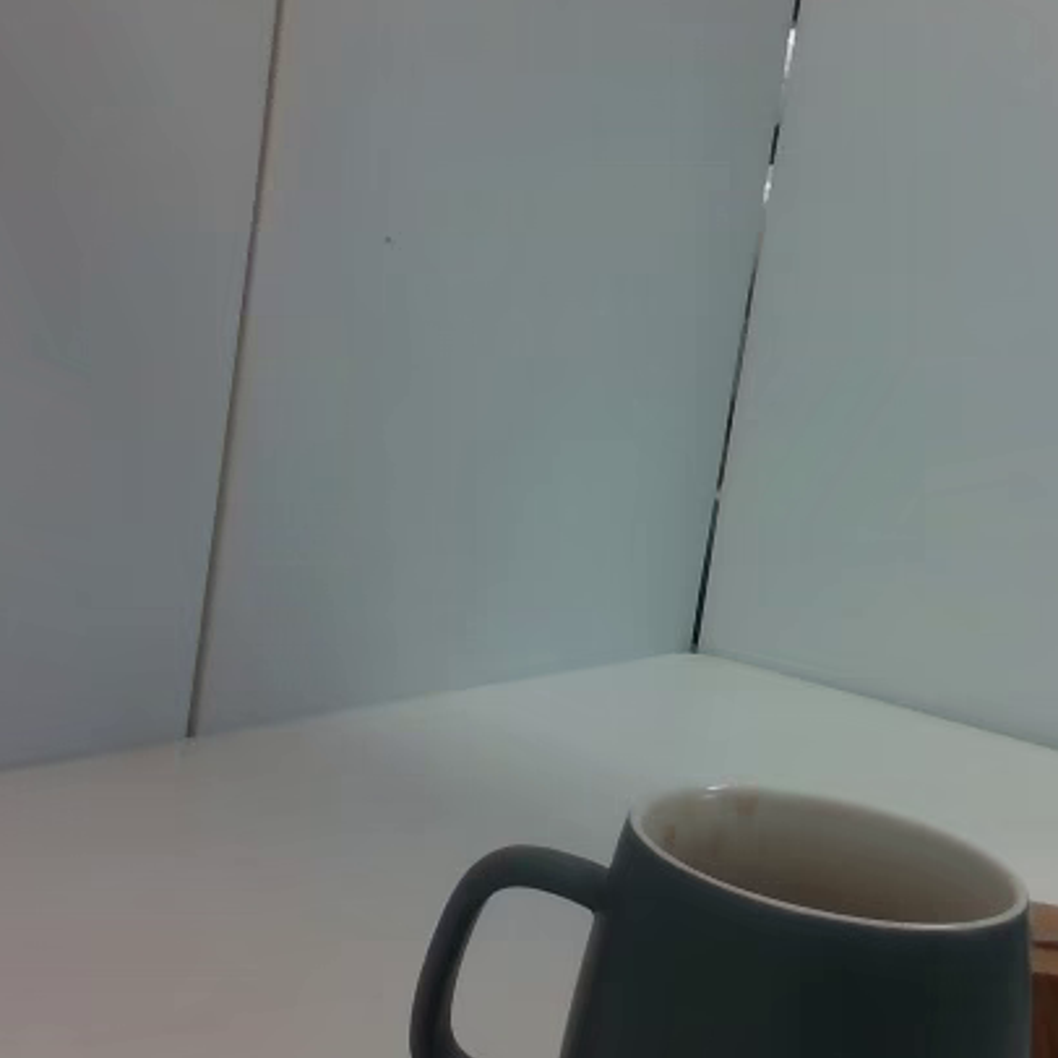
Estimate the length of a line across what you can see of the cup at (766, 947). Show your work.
Physical size ≈ 12.0 cm
Edges: (431, 947), (1028, 947)
Size in pixels = 1028 - 431 = 597 px
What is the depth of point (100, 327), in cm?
57.1
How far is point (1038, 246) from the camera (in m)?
0.896
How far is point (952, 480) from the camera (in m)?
0.924
